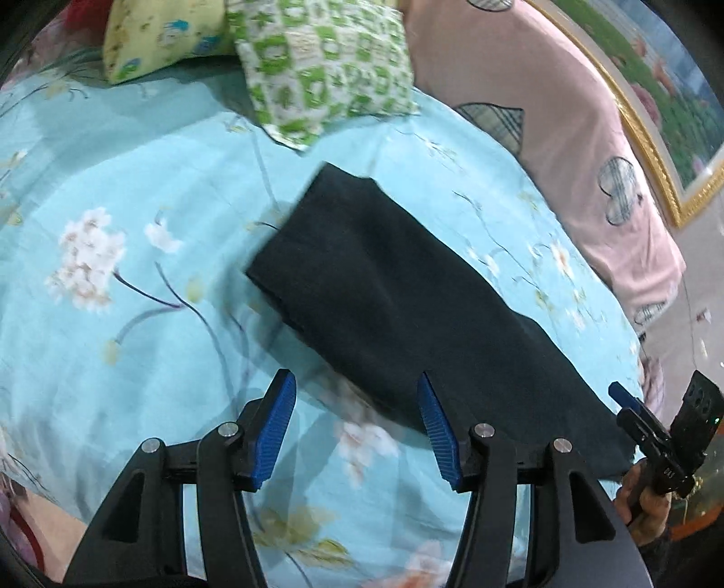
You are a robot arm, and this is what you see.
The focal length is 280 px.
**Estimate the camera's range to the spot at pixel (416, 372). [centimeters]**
16.5

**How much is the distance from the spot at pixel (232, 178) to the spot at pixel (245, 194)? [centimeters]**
1.9

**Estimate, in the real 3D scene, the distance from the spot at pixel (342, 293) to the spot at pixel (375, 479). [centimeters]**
11.1

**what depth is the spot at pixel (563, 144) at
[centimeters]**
41.1

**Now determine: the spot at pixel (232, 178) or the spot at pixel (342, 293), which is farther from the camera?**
spot at pixel (232, 178)

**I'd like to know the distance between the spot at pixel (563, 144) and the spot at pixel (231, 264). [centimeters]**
67.4

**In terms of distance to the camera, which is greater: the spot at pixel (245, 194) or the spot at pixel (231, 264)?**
spot at pixel (245, 194)

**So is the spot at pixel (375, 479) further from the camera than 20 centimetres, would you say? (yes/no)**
No.

